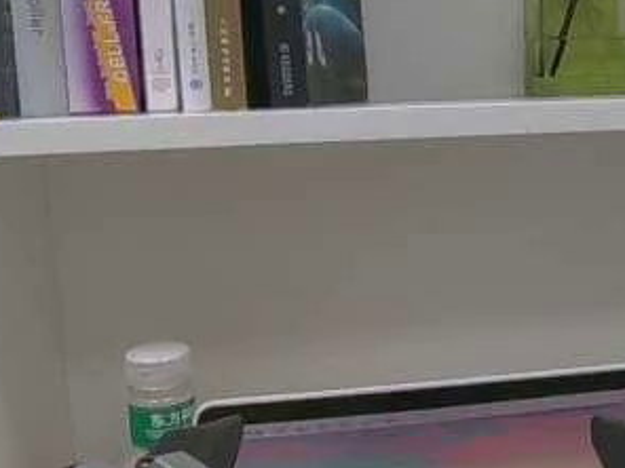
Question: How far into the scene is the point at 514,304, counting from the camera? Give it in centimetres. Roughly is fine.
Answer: about 74 cm

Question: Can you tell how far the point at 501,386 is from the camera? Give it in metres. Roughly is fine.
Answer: about 0.40 m

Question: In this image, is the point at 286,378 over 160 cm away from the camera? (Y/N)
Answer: N

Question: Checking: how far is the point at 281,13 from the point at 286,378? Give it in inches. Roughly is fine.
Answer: about 14 in

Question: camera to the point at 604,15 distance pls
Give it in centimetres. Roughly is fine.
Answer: about 66 cm

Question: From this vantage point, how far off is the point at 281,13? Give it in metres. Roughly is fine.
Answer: about 0.49 m

